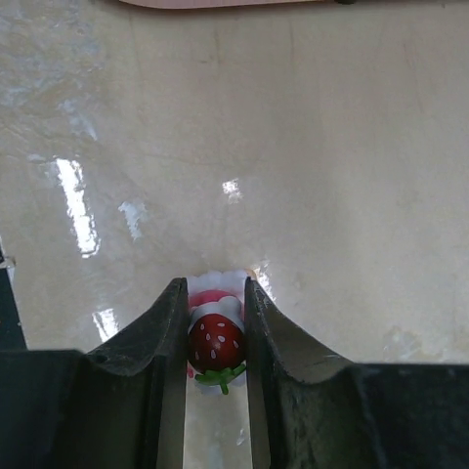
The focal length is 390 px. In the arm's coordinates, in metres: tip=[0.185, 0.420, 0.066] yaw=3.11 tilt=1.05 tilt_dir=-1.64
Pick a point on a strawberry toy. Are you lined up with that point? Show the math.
Strawberry toy: at (216, 354)
Going straight down, the gripper lands at: (217, 286)
Error right in the picture ≈ -0.001 m
Error up in the picture ≈ -0.023 m
Picture right, in the arm's axes = (cos(yaw), sin(yaw)) = (cos(3.11), sin(3.11)) = (-1.000, 0.032)
Picture up, in the arm's axes = (-sin(yaw), cos(yaw)) = (-0.032, -1.000)
Move = error right × picture right + error up × picture up = -0.001 × (-1.000, 0.032) + (-0.023) × (-0.032, -1.000) = (0.002, 0.023) m
Goal = tip + move = (0.185, 0.420) + (0.002, 0.023) = (0.187, 0.443) m
Length of the move = √(0.002² + 0.023²) = 0.023 m
Lined up (within 0.02 m)? 0.023 ≥ 0.02, so no
